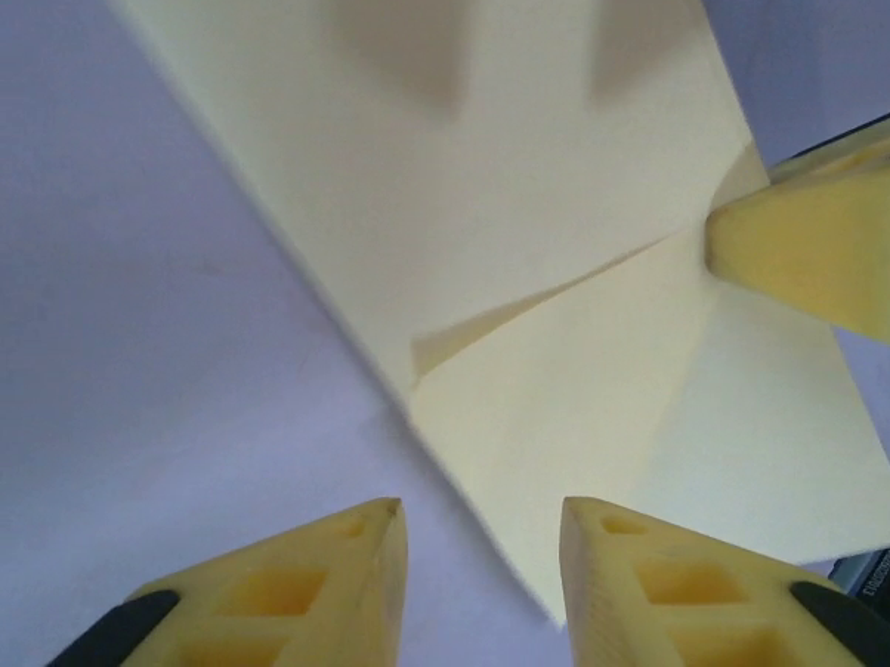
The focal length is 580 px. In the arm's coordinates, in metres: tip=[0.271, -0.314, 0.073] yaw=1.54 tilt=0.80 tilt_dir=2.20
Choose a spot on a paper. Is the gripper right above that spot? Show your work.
Paper: at (488, 148)
Where the gripper would land: (329, 459)
Offset right in the picture ≈ 0.026 m
Offset up in the picture ≈ 0.072 m
Picture right, in the arm's axes = (cos(yaw), sin(yaw)) = (cos(1.54), sin(1.54)) = (0.031, 1.000)
Picture up, in the arm's axes = (-sin(yaw), cos(yaw)) = (-1.000, 0.031)
Move = offset right × picture right + offset up × picture up = 0.026 × (0.031, 1.000) + 0.072 × (-1.000, 0.031) = (-0.071, 0.028) m
New position = tip + move = (0.271, -0.314) + (-0.071, 0.028) = (0.200, -0.286) m
Length of the move = √((-0.071)² + 0.028²) = 0.076 m
Lined up (within 0.02 m)? 0.076 ≥ 0.02, so no
